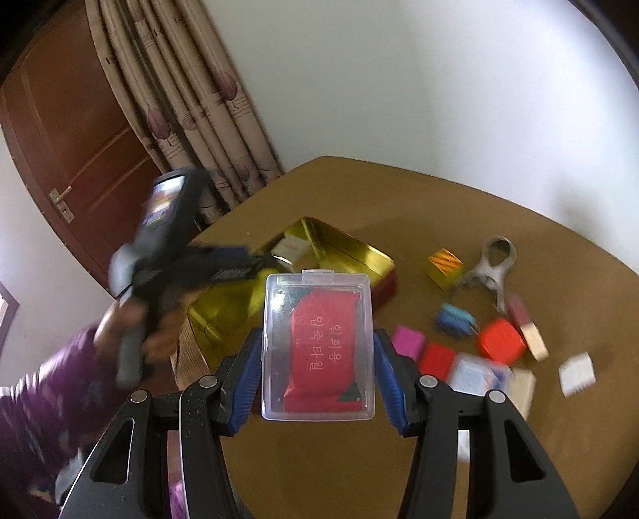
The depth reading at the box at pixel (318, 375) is 9.8 cm.
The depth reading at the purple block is 23.3 cm.
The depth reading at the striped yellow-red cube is 26.4 cm.
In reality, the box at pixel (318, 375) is 5.0 cm wide.
